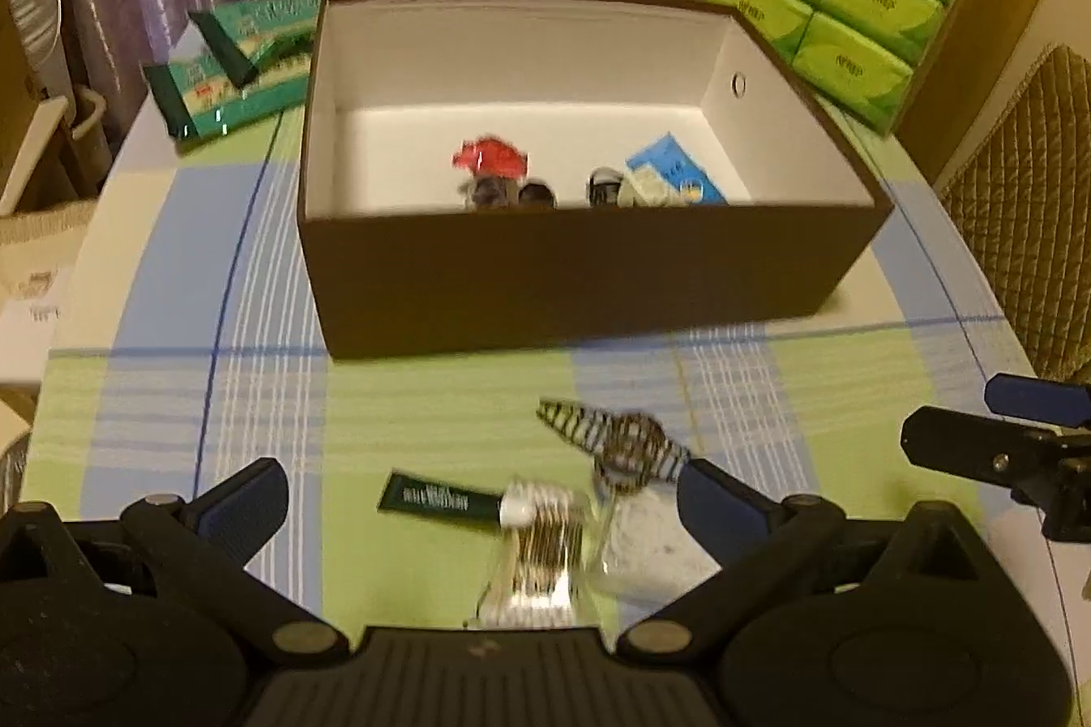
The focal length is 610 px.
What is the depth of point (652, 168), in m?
0.40
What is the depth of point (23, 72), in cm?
93.8
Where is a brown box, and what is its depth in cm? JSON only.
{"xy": [582, 78], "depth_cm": 49.1}
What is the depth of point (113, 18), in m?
1.23
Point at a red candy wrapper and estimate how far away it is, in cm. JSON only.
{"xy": [487, 155], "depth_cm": 41.2}
